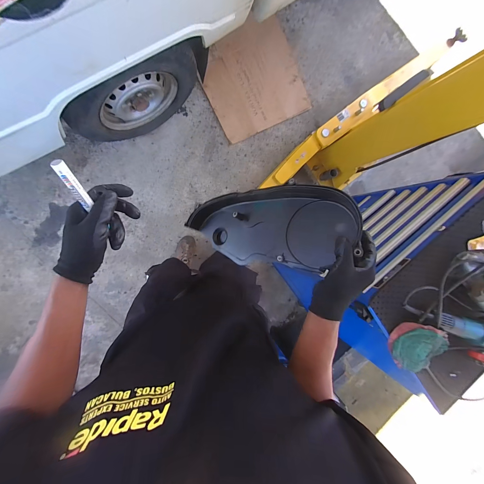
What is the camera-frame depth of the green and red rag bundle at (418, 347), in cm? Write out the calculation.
Edge pixels: (388, 345), (449, 345)
Physical size across the line of sight ≈ 17.6 cm
Apparent size = 449 - 388 = 61 px
Focal length ≈ 240 px
Depth = focal length · physical size / apparent size = 240 · 17.6 / 61 = 69.2 cm
